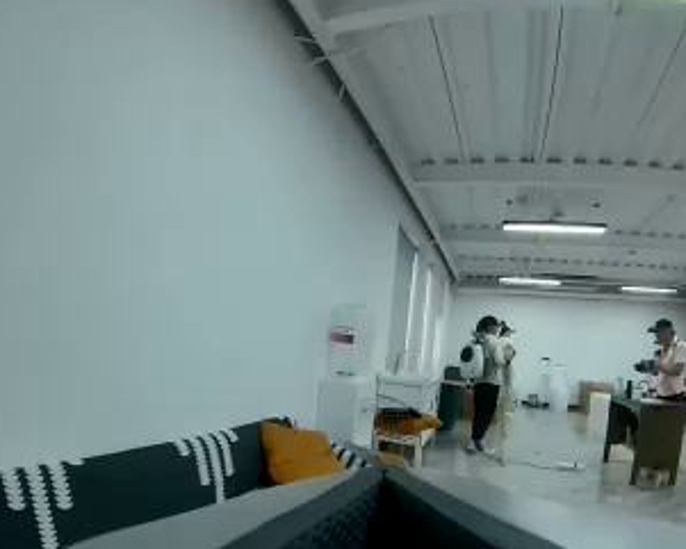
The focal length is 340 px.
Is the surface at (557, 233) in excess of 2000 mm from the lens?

yes

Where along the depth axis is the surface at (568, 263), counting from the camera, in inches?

about 180.4 in

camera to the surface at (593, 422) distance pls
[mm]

about 3857 mm

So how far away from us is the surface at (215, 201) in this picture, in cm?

about 130.5 cm

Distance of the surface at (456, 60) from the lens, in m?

about 1.923 m

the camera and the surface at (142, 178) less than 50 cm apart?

no

